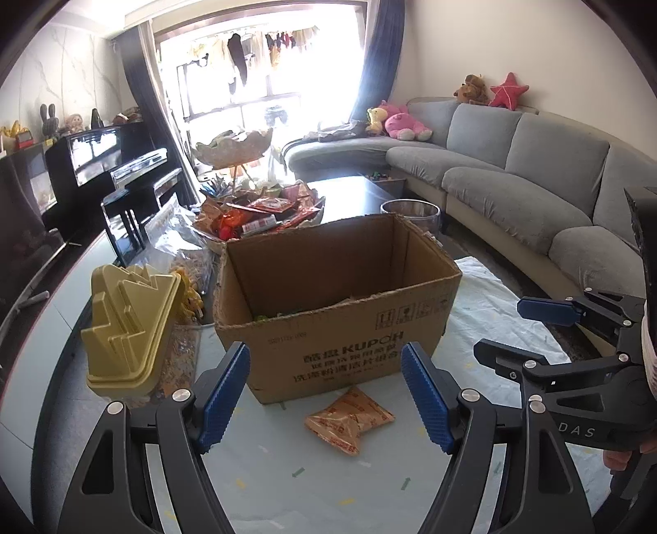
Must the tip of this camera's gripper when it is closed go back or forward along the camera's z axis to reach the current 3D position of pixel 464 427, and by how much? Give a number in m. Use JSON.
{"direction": "back", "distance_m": 0.070}

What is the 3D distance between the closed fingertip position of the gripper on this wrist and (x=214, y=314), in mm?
117

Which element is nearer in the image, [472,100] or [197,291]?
[197,291]

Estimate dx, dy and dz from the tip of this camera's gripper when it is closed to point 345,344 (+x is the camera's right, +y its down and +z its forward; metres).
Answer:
(0.018, 0.026, 0.099)

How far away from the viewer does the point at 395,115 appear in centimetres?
195.3

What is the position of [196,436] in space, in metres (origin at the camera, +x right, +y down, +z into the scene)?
(-0.040, 0.049, 0.060)

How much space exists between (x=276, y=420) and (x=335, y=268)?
215 mm

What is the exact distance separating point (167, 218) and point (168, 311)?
0.275 metres

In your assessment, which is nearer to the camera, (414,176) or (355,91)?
(414,176)

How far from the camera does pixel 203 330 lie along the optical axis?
387 millimetres

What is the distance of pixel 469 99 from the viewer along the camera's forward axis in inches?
54.91

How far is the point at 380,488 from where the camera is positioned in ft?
0.614

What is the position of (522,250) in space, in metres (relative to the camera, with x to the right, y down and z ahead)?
(0.784, -0.116, 0.775)

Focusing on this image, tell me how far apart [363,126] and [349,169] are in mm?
639

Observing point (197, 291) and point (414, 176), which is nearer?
point (197, 291)

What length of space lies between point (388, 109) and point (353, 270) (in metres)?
2.494

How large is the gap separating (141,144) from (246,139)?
236.1 centimetres

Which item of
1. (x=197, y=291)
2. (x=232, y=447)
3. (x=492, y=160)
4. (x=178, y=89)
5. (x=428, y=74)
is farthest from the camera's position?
(x=178, y=89)

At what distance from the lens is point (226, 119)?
10.486 feet

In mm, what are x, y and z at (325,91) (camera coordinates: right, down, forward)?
(3, -2905, 3118)

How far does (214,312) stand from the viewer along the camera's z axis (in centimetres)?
20.3

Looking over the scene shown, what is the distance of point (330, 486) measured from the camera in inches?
7.65

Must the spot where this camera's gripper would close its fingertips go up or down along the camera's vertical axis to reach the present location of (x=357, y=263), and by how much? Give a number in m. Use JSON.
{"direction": "up", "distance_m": 0.057}

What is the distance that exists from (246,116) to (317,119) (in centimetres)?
114.8

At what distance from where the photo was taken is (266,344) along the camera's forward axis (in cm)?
20.4

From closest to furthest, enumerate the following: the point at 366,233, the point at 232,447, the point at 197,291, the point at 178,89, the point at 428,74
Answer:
the point at 232,447 < the point at 366,233 < the point at 197,291 < the point at 428,74 < the point at 178,89

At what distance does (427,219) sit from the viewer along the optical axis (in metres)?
0.333
